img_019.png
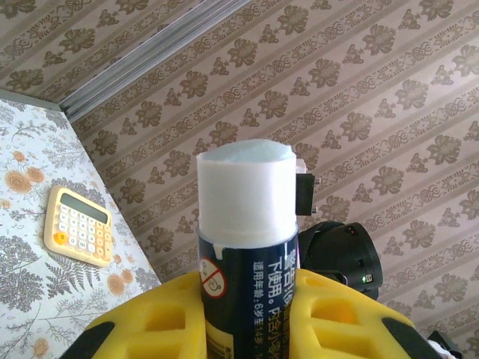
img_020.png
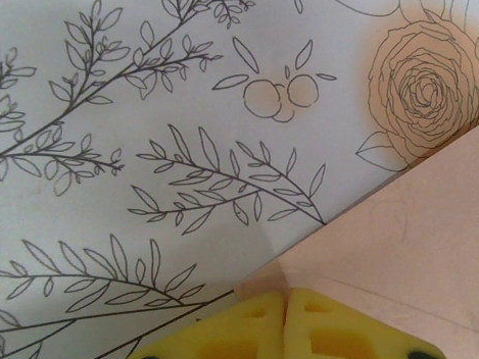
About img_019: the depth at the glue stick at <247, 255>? 6.4 cm
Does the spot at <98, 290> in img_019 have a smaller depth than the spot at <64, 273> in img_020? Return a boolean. false
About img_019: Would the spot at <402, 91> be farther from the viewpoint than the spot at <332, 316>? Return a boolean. true
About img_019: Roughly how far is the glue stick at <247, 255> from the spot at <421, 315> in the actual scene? 78.9 cm
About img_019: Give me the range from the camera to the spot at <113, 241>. 59.4 cm
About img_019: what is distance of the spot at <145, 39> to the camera 66.6 cm
